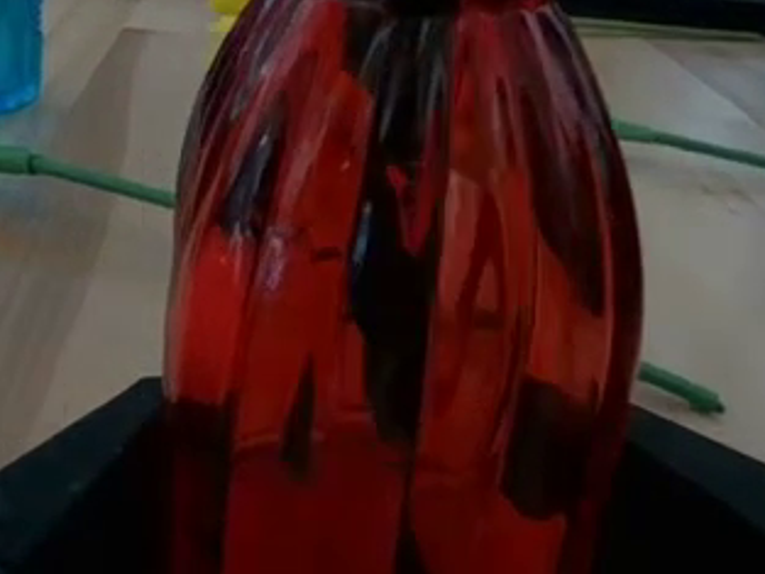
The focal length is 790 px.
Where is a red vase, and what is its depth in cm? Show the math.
Pixel: (402, 252)
Edges: (172, 272), (642, 279)
Span in the image = √((642 − 172)² + (279 − 272)²) = 470 px
True span ≈ 4.2 cm
Distance = focal length × true span / span in the image = 790 × 4.2 / 470 = 7.1 cm
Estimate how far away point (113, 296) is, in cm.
18.0
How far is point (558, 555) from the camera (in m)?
0.072
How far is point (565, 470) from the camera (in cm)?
6.9
